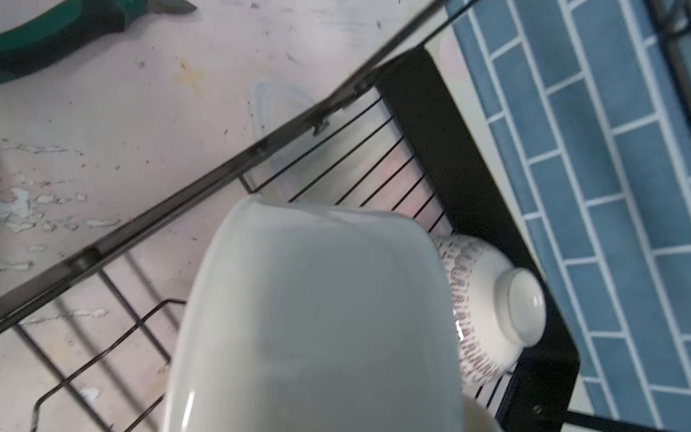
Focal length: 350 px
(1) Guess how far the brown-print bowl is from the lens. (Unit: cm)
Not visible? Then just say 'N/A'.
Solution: 25.5 cm
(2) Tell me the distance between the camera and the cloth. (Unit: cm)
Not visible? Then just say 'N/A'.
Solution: N/A
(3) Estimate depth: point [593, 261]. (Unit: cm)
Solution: 45.7 cm
